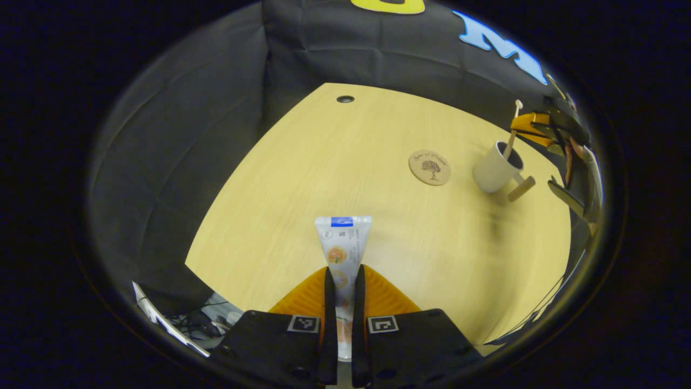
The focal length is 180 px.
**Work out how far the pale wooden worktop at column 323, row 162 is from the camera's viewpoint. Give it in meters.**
0.363 meters

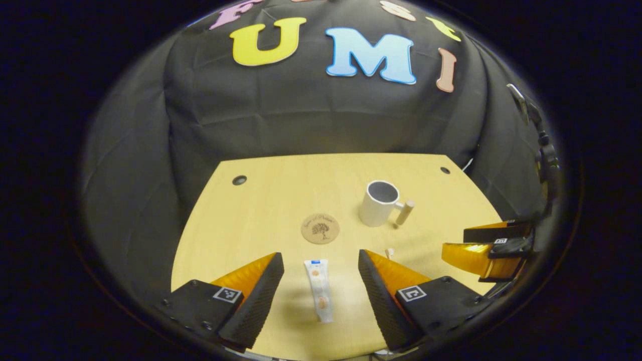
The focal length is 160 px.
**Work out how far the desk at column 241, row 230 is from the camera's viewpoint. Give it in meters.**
0.363 meters

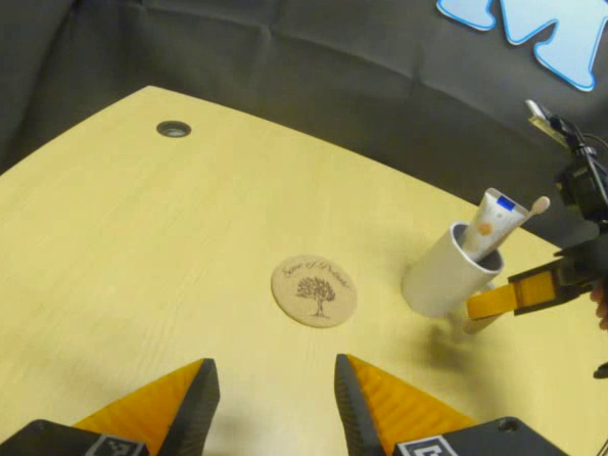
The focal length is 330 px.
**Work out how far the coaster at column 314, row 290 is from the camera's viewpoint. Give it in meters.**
0.331 meters

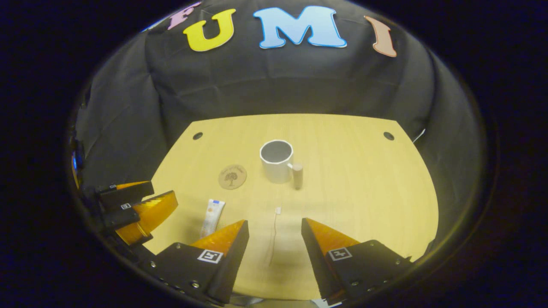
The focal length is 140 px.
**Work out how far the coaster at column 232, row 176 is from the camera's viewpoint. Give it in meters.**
0.367 meters

